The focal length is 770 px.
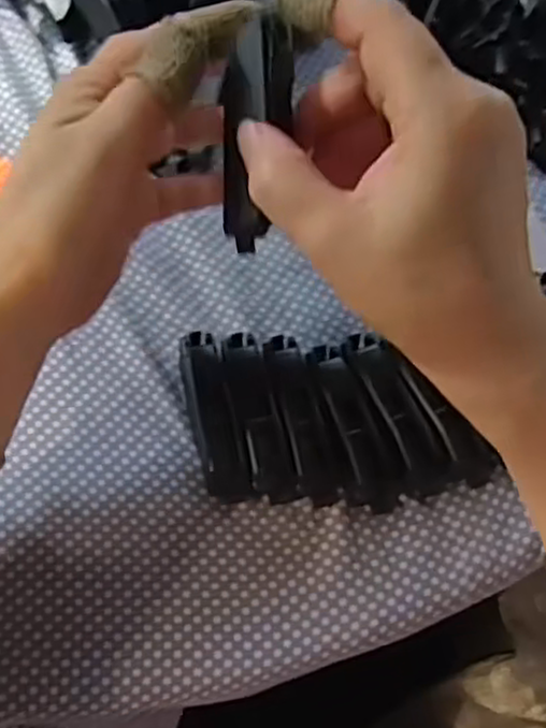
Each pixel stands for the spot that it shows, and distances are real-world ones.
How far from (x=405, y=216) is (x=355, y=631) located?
16.7cm

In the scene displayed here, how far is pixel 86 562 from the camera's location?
0.306m

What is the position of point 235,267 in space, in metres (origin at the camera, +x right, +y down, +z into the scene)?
(-0.019, -0.044, 0.373)

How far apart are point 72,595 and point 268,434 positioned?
0.340ft

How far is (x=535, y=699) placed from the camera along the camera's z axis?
0.512m

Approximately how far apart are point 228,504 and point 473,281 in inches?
5.64

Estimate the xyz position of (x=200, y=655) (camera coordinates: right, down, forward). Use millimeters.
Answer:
(-29, 116, 294)

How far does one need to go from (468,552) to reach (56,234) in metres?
0.208

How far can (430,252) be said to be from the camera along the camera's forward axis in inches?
9.14

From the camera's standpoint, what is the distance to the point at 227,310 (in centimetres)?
36.3

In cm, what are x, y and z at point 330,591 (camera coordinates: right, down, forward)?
(2.3, 9.4, 31.0)

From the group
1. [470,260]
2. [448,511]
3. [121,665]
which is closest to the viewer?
[470,260]

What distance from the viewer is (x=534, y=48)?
429 millimetres

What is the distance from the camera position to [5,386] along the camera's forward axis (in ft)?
0.855

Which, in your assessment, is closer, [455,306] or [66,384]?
[455,306]

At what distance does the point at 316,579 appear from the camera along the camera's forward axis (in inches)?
12.28

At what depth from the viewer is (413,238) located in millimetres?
232

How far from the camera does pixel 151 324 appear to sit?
1.160ft

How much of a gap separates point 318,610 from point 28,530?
124mm

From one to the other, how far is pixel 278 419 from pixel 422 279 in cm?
11.1

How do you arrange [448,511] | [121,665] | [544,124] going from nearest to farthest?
[121,665] < [448,511] < [544,124]

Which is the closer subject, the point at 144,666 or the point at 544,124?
the point at 144,666

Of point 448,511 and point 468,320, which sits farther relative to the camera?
point 448,511
